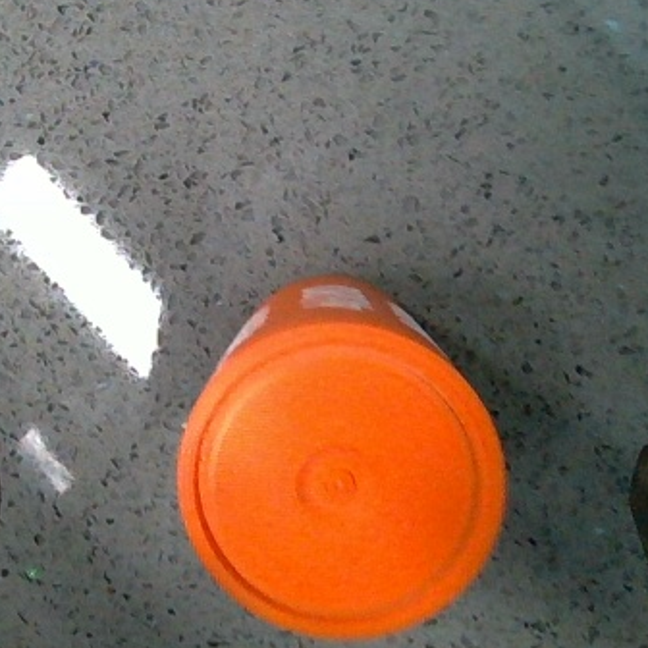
What's the orange cylinder's width, in centimetres? -> 4.5 cm
